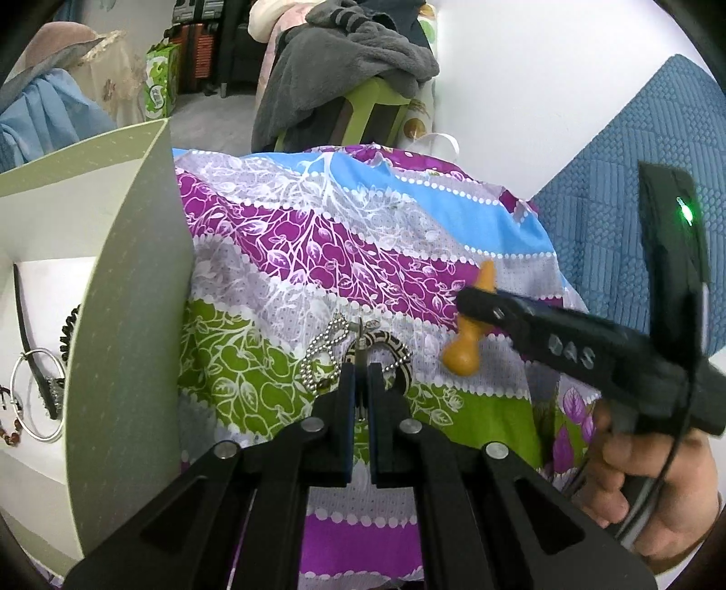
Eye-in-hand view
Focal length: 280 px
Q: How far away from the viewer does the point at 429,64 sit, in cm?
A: roughly 40.8 centimetres
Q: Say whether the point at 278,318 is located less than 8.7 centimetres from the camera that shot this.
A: no
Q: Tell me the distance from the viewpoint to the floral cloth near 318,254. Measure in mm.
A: roughly 199 millimetres
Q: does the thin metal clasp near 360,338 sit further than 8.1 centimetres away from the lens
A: yes
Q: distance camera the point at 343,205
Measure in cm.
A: roughly 23.6 centimetres
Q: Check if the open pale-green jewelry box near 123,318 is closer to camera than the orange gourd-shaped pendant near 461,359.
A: yes
